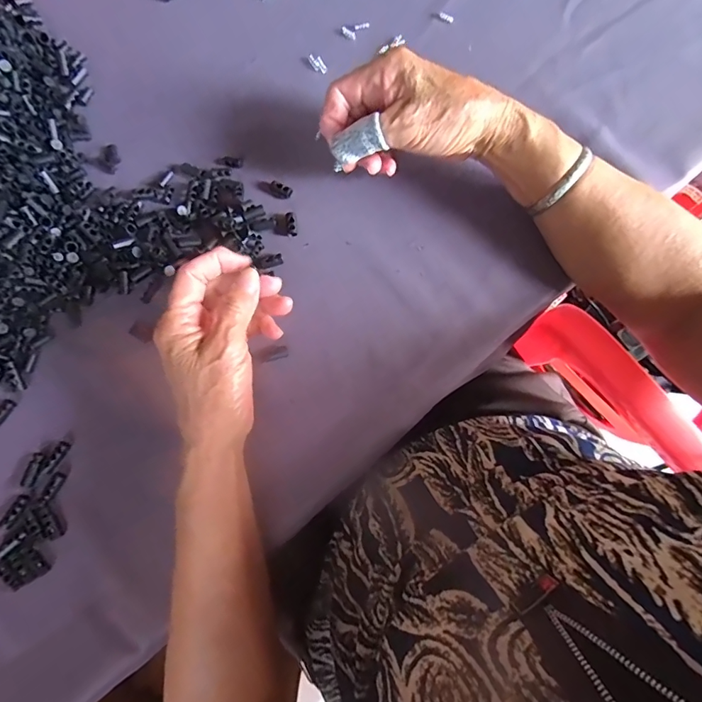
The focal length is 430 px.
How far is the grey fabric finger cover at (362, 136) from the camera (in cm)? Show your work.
Edge pixels: (330, 151), (382, 130)
Physical size ≈ 4.0 cm
Apparent size = sqrt((382 - 330)^2 + (151 - 130)^2) = 56 px
Depth = focal length * physical size / apparent size = 430 * 4.0 / 56 = 30.7 cm
